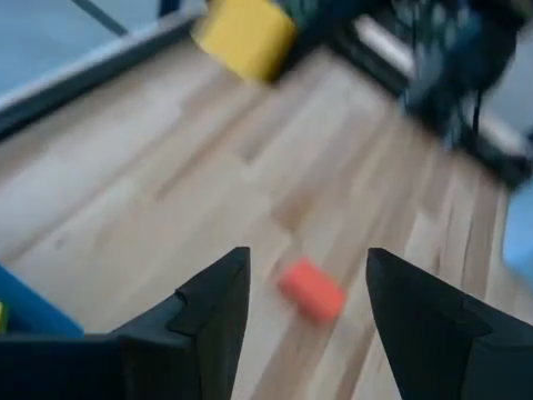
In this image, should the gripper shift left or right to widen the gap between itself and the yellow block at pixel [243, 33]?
right

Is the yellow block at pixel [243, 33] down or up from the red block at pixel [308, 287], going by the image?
up

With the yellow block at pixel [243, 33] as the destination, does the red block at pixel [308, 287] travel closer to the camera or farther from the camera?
closer

